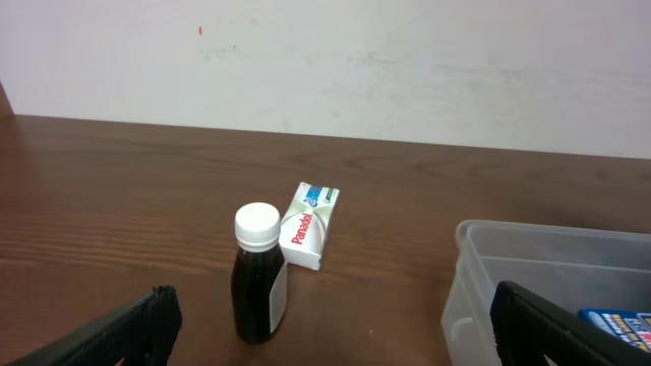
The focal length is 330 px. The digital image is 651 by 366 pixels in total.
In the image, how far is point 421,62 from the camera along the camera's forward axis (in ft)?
1.783

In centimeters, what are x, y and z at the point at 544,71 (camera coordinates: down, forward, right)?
(-18.8, 54.8, 36.2)

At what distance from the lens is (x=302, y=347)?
0.262 metres

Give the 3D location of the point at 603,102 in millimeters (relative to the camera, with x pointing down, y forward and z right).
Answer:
(-143, 574, 484)

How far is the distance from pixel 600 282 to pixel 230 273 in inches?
12.88

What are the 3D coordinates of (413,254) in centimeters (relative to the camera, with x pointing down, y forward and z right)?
(7.8, 36.4, 9.4)

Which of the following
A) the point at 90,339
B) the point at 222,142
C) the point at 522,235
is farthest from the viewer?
the point at 222,142

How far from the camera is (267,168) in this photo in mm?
505

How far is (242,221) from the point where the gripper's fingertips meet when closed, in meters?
0.131

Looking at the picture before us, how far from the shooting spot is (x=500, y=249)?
0.255m

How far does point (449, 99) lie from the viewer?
575 mm

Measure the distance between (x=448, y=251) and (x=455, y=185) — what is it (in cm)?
15.9

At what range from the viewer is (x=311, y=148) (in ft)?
1.880

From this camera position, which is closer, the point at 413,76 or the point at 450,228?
the point at 450,228

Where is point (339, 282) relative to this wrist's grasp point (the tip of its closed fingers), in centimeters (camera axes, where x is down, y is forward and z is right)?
(6.2, 22.7, 1.2)

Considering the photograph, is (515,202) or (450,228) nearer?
(450,228)

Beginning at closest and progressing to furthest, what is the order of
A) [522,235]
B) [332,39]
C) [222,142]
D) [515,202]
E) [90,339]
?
[90,339] < [522,235] < [515,202] < [332,39] < [222,142]

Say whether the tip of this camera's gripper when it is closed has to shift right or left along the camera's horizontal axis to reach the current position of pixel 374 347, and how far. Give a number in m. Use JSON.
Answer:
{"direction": "right", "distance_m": 0.039}

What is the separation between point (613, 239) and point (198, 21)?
58.3cm

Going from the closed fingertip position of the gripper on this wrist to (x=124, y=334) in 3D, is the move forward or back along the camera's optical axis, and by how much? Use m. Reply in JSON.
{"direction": "back", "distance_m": 0.023}

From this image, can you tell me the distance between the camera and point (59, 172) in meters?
0.451

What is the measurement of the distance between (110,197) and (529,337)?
1.522 ft

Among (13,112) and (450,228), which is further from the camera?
(13,112)

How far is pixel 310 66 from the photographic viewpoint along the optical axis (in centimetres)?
55.1

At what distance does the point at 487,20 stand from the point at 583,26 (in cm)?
15.2

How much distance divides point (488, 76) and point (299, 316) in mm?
497

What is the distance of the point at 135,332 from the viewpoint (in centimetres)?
7.6
